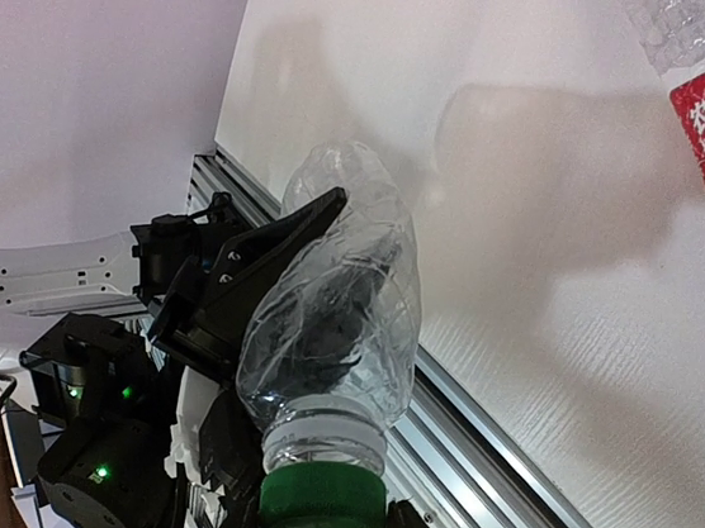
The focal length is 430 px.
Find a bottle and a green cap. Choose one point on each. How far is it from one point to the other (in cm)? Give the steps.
Bottle: pixel (323, 380), depth ≈ 12.1 cm
Green cap: pixel (321, 507), depth ≈ 8.3 cm
Difference in the image plane ≈ 2.1 cm
Depth difference = 12.1 − 8.3 = 3.8 cm
Distance = √(difference in the image plane² + depth difference²) = √(2.1² + 3.8²) = 4.3 cm
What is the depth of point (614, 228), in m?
0.201
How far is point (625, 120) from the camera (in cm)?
18.3
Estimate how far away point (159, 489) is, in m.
0.201
